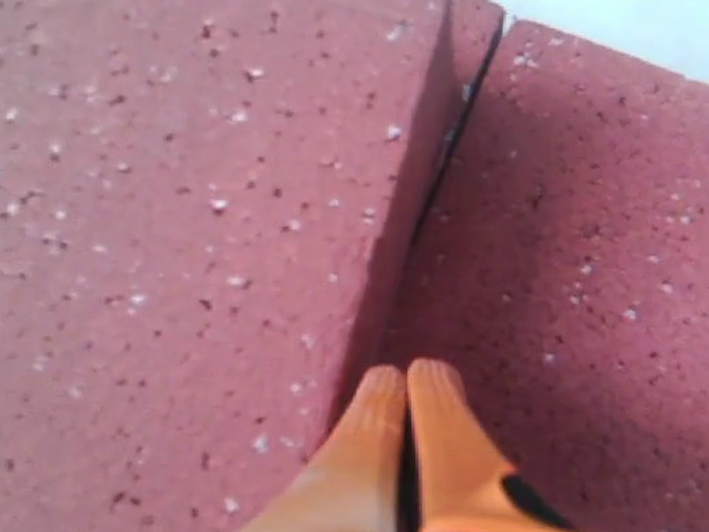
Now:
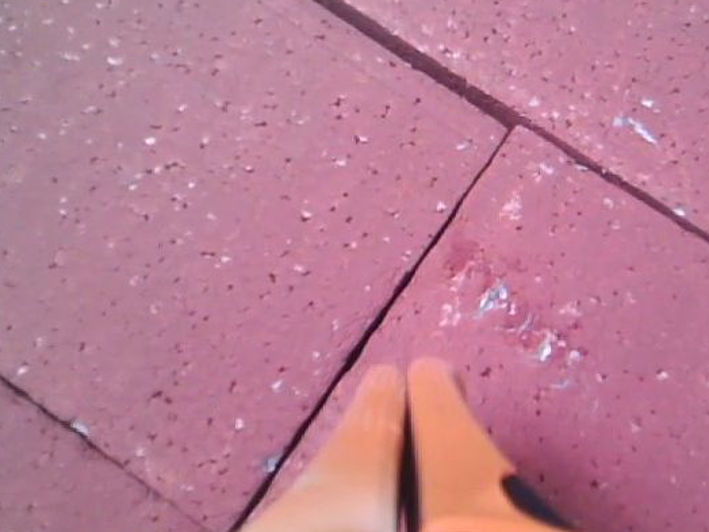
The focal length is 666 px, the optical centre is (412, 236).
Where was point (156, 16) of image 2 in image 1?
out of view
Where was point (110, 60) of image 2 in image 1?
out of view
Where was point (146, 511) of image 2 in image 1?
out of view
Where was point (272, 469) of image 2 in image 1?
out of view
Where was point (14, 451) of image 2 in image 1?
out of view
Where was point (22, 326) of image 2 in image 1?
out of view
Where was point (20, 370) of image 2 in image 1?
out of view
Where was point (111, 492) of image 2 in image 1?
out of view
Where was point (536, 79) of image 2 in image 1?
out of view
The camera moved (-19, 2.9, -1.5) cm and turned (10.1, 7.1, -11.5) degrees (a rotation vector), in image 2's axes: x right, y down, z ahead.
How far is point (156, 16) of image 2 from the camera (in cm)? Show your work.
Same point in image 1: out of view, so can't triangulate
Estimated depth ≈ 17.8 cm
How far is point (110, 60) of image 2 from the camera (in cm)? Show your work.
Same point in image 1: out of view, so can't triangulate
Estimated depth ≈ 17.3 cm
